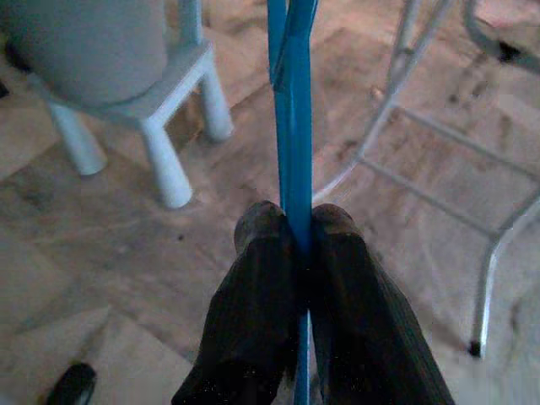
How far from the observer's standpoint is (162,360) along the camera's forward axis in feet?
2.241

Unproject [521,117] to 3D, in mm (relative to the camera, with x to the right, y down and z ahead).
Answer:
(812, -265, 1104)

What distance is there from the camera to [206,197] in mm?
893

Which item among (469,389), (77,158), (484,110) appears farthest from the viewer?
(484,110)

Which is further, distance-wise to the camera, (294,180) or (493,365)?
(493,365)

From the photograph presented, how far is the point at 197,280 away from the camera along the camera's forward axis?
30.73 inches

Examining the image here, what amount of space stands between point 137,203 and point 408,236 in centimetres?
69.1

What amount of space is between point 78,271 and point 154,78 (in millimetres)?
481

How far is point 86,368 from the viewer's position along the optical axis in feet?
2.239

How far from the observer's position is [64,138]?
0.809m

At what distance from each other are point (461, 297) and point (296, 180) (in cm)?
83.7

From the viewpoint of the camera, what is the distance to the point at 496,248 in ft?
2.246

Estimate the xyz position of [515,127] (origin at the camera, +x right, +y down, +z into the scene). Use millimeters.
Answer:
(777, -227, 1078)

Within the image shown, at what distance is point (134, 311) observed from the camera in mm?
745

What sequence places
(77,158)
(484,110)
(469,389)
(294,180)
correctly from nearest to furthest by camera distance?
(294,180) → (469,389) → (77,158) → (484,110)

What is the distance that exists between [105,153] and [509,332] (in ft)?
3.552

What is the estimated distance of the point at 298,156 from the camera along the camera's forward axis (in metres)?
0.080

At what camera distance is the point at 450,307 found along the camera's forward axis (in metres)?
0.754

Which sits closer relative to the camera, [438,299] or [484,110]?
[438,299]

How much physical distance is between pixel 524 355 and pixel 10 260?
1.164 m

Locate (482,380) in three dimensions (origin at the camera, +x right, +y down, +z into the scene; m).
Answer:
(0.418, 0.361, 0.674)

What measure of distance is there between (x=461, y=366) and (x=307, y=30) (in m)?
0.812
